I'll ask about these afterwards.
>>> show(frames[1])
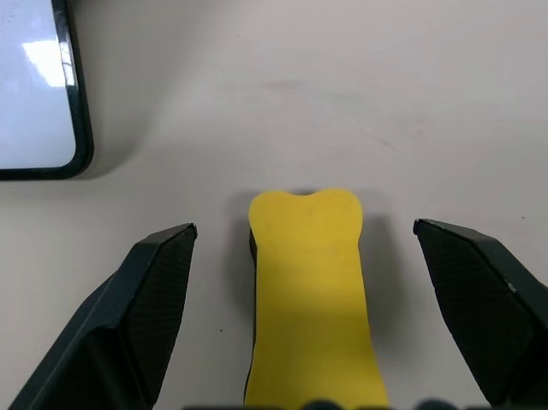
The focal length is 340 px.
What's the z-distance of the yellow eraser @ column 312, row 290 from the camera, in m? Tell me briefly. 0.104 m or so.
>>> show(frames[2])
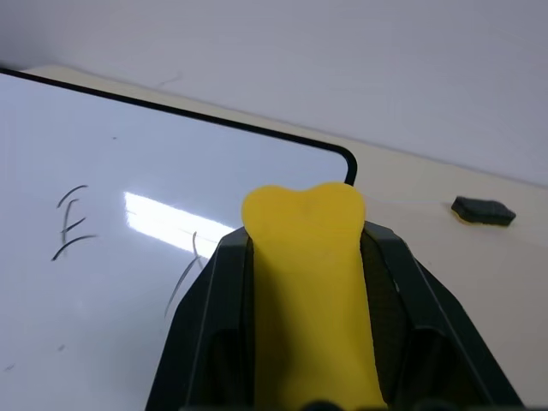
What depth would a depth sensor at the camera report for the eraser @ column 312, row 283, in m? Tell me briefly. Roughly 0.085 m.
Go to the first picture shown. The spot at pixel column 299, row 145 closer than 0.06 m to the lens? nope
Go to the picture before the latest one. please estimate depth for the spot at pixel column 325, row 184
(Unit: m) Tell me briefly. 0.133 m, roughly.
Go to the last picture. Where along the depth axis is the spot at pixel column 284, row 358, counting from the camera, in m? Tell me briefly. Around 0.079 m.
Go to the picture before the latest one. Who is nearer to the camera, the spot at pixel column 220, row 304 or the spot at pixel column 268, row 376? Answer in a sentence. It looks like the spot at pixel column 268, row 376 is nearer.
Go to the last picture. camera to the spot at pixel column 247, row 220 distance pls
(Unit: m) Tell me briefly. Approximately 0.094 m.
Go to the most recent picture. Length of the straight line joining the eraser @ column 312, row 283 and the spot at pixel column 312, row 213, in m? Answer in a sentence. I get 0.020 m.
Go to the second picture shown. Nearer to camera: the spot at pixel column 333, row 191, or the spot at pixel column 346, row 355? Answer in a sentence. That would be the spot at pixel column 346, row 355.
